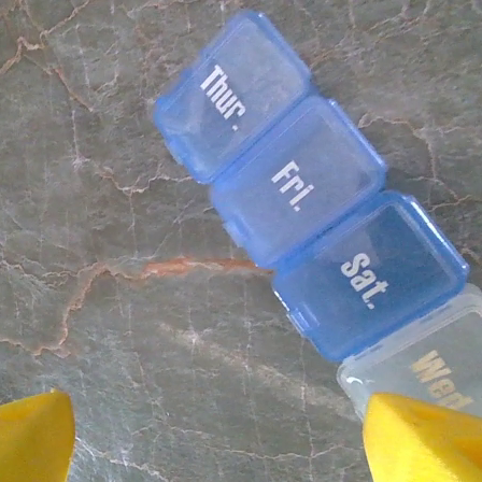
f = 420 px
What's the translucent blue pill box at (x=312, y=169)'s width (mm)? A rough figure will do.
28mm.

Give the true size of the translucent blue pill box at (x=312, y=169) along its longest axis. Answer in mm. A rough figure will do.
42mm.

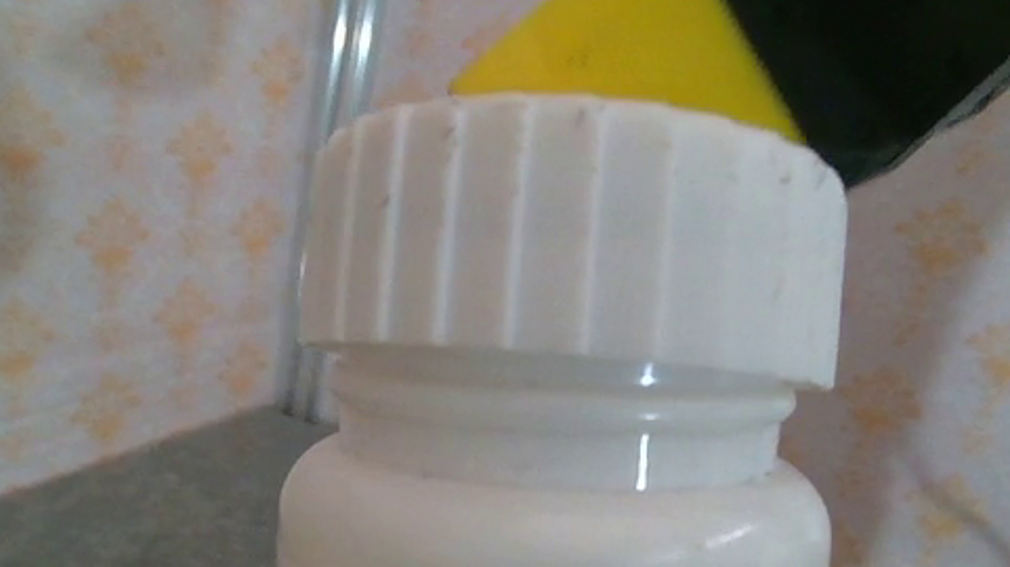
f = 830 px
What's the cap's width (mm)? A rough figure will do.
15mm.

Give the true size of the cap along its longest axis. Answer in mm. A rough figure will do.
38mm.

